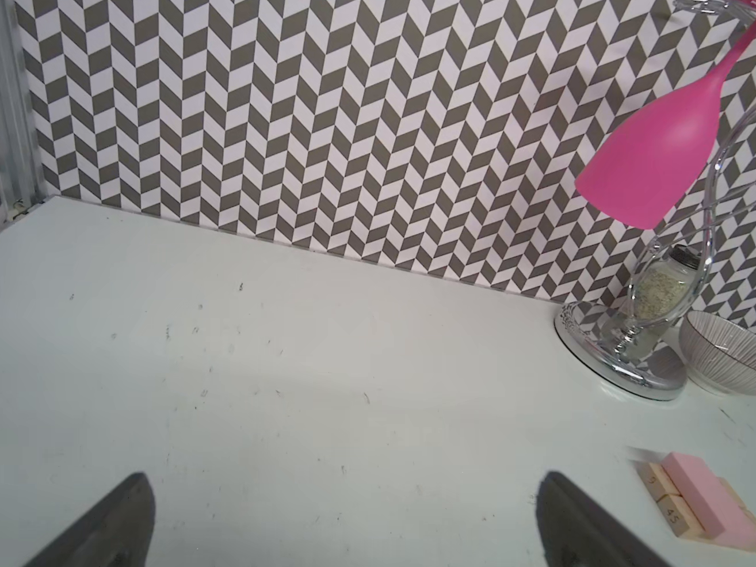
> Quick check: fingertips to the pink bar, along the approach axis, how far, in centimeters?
11.0 cm
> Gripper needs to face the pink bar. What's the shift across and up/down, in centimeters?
right: 28.9 cm, down: 19.3 cm
